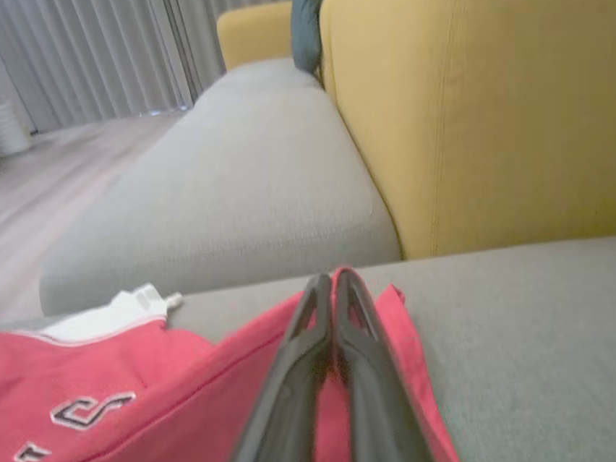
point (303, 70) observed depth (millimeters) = 1751
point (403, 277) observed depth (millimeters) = 342
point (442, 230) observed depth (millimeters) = 457
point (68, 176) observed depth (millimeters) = 2134
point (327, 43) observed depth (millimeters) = 1392
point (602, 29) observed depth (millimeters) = 330
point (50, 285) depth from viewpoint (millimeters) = 532
